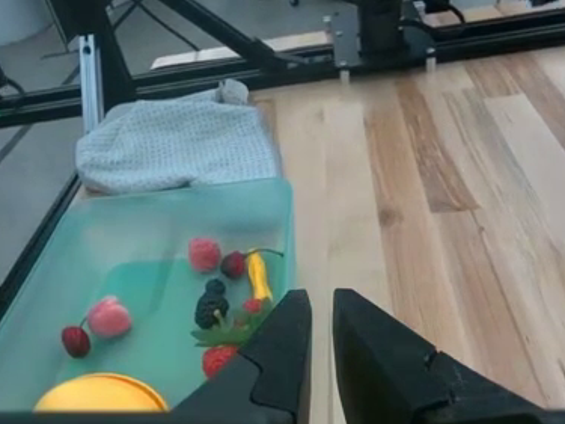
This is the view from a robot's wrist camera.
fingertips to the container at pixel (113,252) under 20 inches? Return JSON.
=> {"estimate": true}
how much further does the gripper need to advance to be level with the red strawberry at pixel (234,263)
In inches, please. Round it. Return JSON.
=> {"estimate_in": 10}
